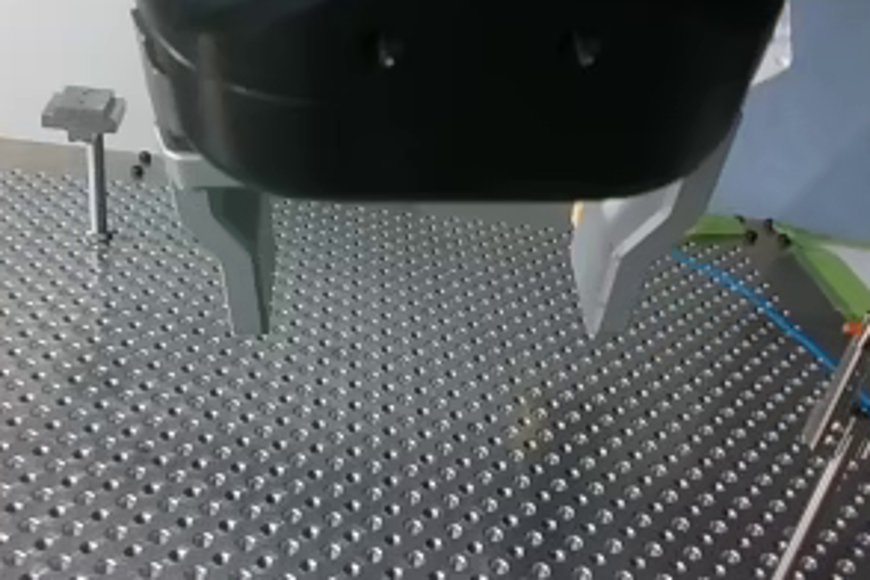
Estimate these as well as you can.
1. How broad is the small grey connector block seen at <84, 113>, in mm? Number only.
44
